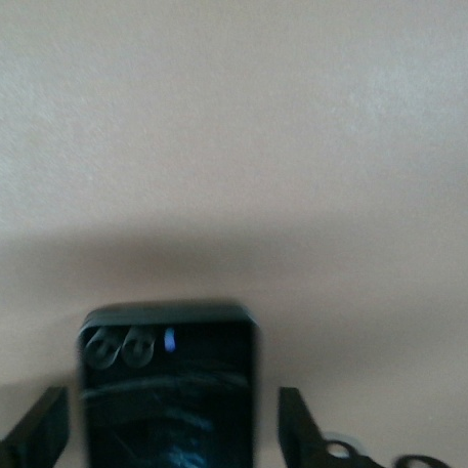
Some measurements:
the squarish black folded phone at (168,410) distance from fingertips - 0.7 centimetres
